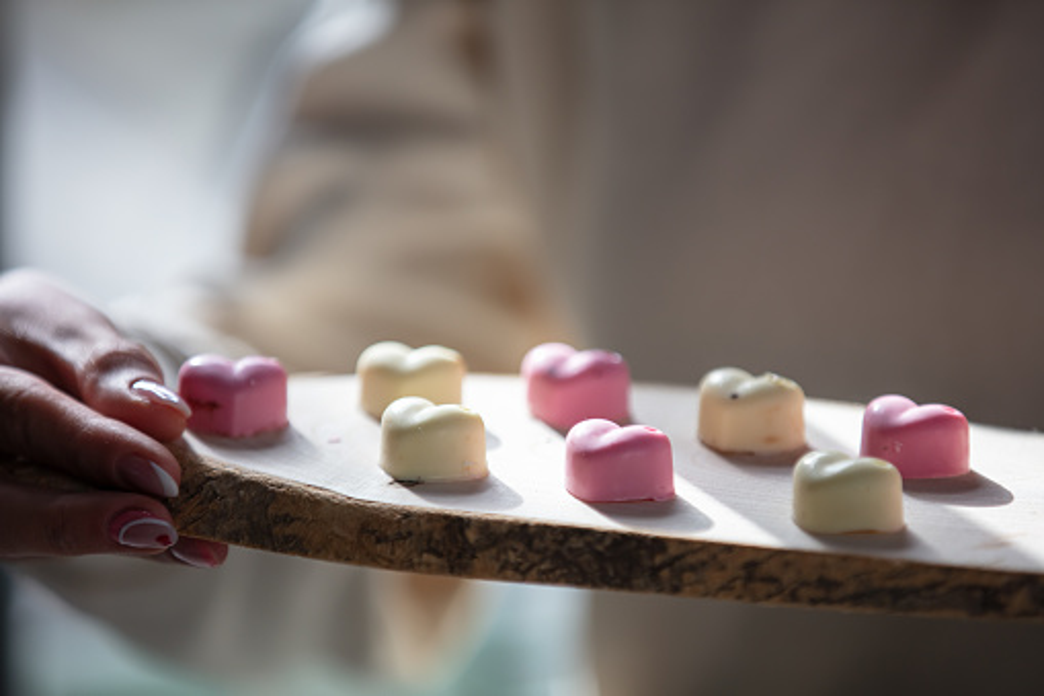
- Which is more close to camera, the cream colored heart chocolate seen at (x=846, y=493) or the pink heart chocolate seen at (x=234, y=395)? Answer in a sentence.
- The cream colored heart chocolate is in front.
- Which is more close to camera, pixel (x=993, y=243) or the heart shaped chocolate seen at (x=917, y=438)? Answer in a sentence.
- The heart shaped chocolate seen at (x=917, y=438) is in front.
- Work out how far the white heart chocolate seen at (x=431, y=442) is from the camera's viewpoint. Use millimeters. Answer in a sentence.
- The depth is 414mm.
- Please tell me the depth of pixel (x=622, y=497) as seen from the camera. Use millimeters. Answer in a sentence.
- The camera is 405mm from pixel (x=622, y=497).
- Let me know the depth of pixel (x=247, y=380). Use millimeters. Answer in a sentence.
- That's 449mm.
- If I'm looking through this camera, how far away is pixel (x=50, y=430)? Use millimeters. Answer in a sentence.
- Pixel (x=50, y=430) sits about 417mm away.
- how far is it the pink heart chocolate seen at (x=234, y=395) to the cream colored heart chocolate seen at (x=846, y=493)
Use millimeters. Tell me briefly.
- Just about 161mm.
